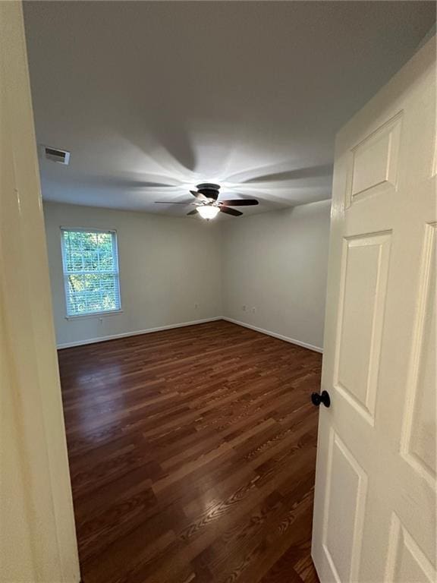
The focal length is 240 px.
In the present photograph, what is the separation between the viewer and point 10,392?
0.44 meters

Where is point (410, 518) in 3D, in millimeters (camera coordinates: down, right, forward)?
(559, 475, 584)

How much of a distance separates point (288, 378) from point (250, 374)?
0.48 metres

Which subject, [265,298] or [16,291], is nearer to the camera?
[16,291]

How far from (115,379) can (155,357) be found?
75 cm

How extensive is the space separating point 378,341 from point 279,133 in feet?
5.27

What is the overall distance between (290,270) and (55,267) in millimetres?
3902

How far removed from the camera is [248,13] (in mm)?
858

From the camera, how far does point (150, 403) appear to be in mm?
2506

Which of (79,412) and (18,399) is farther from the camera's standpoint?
(79,412)

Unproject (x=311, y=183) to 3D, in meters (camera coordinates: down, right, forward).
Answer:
(-1.26, 1.09, 2.76)

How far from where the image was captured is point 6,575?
1.29 feet

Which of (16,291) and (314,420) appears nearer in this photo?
(16,291)

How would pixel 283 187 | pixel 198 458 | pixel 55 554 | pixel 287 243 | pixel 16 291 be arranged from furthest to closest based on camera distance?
pixel 287 243
pixel 283 187
pixel 198 458
pixel 55 554
pixel 16 291

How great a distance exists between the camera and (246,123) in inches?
61.2

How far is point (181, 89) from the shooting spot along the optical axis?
1263 millimetres

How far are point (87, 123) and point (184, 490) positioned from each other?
2.50 metres

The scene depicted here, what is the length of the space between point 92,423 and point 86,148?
2.40 m

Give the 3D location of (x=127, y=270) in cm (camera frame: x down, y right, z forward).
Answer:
(-39, -173, 448)

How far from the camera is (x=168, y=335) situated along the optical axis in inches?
185

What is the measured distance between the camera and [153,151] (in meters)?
1.92

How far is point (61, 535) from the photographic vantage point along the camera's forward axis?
647mm

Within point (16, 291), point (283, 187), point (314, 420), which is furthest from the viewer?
point (283, 187)
